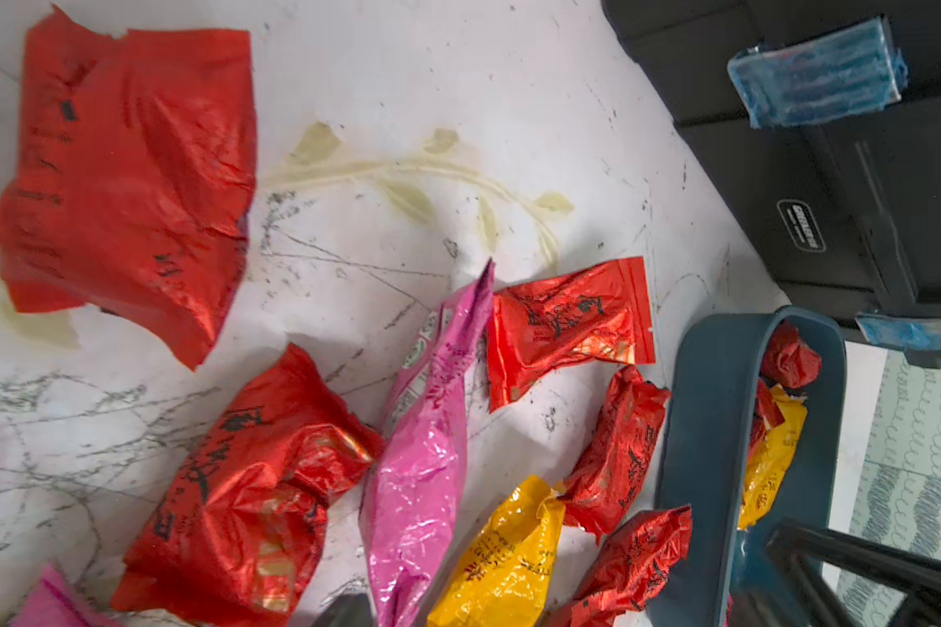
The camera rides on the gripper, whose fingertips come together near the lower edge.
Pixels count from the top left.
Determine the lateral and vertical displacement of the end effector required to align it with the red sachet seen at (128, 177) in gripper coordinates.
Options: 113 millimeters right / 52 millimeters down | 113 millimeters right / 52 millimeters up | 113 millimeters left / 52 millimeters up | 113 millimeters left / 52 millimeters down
113 millimeters left / 52 millimeters up
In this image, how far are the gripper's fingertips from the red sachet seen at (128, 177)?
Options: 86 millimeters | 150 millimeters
150 millimeters
